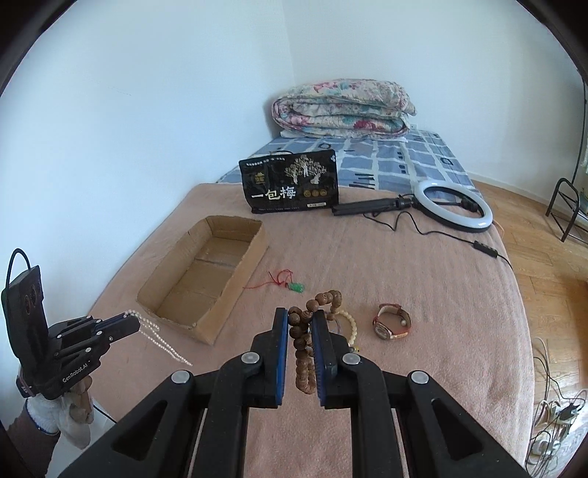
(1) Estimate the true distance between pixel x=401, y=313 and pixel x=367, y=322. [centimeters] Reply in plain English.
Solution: The distance separating pixel x=401, y=313 and pixel x=367, y=322 is roughly 5.7 cm.
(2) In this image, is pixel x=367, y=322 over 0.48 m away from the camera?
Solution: no
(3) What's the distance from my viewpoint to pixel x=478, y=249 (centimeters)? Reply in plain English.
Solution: In this image, the depth of pixel x=478, y=249 is roughly 39.4 cm.
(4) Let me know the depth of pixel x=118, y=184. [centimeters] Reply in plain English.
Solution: From the lens, pixel x=118, y=184 is about 46.1 cm away.
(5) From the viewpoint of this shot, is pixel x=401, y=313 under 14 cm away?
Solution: no
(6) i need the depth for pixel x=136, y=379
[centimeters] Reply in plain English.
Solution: Along the camera's viewing axis, pixel x=136, y=379 is 28.3 cm out.
